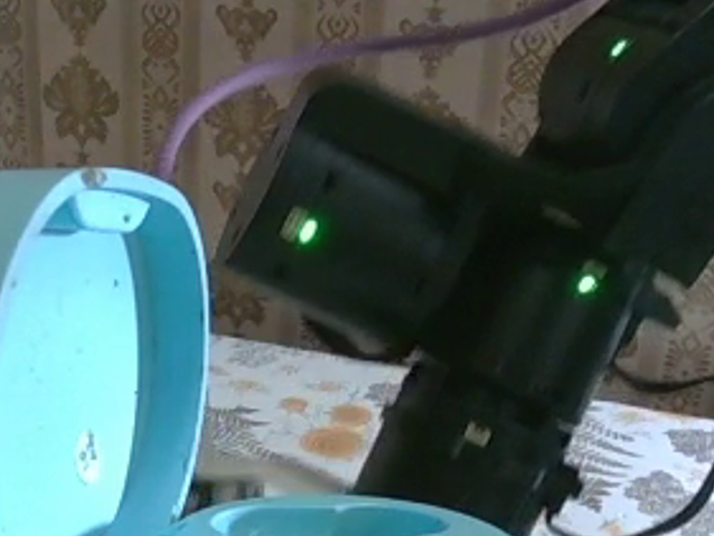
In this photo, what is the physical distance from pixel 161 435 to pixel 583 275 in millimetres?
197

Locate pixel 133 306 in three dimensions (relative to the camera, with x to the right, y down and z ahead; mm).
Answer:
(-26, 4, 112)

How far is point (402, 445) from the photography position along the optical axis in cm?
29.9

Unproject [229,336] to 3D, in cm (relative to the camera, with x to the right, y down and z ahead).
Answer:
(-9.9, 5.4, 76.0)

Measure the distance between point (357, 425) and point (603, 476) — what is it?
0.155 metres

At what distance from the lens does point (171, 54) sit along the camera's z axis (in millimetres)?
774

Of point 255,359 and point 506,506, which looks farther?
point 255,359

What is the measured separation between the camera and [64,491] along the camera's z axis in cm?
9.7

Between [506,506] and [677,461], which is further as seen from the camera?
[677,461]

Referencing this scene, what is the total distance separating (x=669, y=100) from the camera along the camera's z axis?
0.268 metres

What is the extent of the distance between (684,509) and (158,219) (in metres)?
0.519

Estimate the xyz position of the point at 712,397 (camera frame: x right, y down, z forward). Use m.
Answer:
(0.260, 0.096, 0.733)

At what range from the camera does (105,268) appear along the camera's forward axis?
0.344 ft

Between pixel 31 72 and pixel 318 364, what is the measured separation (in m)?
0.344

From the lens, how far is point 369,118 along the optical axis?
274mm

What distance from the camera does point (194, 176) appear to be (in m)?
0.799

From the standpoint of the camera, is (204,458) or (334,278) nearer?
(334,278)

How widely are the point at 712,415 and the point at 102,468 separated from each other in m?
0.696

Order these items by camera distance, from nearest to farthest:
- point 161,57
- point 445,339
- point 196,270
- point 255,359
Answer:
point 196,270 < point 445,339 < point 255,359 < point 161,57

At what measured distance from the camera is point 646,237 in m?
0.270

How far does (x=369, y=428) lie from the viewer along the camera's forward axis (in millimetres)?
634

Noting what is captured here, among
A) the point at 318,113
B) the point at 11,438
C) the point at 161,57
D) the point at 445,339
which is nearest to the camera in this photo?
the point at 11,438

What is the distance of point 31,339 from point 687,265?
0.220 metres
